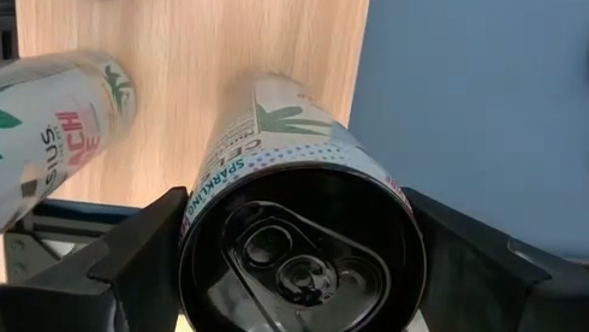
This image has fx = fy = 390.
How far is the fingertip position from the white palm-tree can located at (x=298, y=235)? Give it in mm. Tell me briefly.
Close to 26 millimetres.

